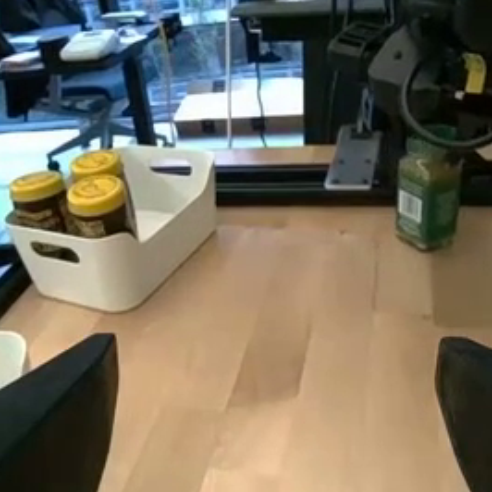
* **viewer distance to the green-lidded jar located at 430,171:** 20.0 inches.
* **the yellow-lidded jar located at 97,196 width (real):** 1.9 inches.
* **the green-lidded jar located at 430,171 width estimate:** 2.1 inches.
